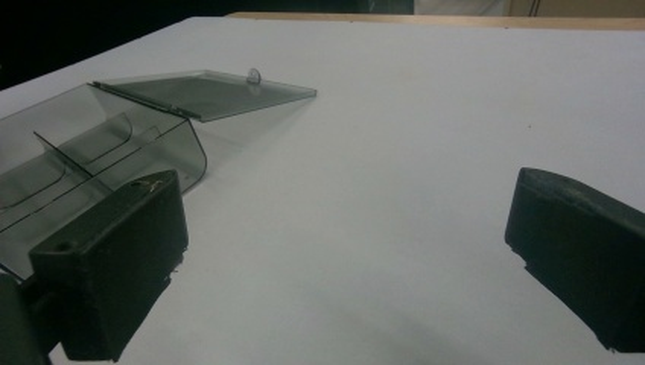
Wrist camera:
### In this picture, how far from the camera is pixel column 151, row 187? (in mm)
about 74 millimetres

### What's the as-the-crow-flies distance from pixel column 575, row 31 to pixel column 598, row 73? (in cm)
about 10.1 centimetres

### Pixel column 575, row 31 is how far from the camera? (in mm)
about 325 millimetres

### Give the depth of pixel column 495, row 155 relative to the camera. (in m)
about 0.204 metres

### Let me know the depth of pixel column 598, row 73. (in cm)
about 25.6 centimetres

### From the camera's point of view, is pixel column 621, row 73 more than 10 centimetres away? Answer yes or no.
yes

